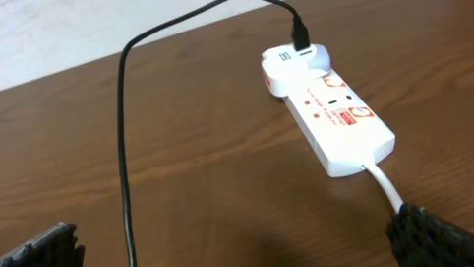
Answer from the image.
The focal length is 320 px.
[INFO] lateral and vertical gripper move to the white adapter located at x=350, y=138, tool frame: right 11.0cm / down 5.2cm
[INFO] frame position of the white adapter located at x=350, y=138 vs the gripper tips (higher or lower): higher
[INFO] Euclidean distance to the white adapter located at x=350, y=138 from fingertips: 21.3cm
